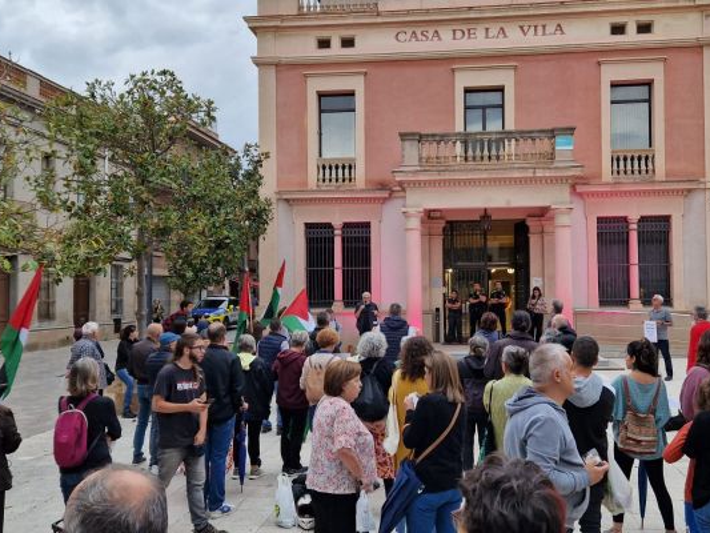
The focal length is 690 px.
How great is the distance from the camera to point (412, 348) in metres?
5.17

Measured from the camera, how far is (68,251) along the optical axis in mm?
10432

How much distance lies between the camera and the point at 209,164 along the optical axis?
1783 cm

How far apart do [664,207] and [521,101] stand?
495 cm

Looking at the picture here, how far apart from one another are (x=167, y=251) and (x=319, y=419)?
1234 cm

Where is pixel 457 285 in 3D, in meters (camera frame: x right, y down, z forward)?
(3.02, 0.57, 19.94)

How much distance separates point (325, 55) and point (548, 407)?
1780 centimetres

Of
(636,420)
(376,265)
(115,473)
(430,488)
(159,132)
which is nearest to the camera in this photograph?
(115,473)

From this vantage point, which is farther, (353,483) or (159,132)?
(159,132)

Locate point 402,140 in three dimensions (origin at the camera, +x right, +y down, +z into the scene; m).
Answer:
(1.28, -3.33, 18.10)

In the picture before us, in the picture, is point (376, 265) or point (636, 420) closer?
point (636, 420)

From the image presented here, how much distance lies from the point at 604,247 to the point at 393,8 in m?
9.16

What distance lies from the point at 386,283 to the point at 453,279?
1.99 meters

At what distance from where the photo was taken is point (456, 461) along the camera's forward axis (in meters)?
4.56

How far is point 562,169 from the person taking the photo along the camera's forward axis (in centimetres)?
1713

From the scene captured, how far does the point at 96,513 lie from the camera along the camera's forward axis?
84.9 inches

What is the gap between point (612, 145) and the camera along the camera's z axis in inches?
742

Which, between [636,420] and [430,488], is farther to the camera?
[636,420]

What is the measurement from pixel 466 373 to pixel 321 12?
1580 centimetres

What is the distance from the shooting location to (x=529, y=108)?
63.2ft

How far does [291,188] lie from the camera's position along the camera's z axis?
20244 millimetres

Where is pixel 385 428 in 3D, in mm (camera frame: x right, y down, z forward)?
(267, 1393, 5895)

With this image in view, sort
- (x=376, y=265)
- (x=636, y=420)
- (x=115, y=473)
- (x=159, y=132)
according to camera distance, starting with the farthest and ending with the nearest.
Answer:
(x=376, y=265) > (x=159, y=132) > (x=636, y=420) > (x=115, y=473)
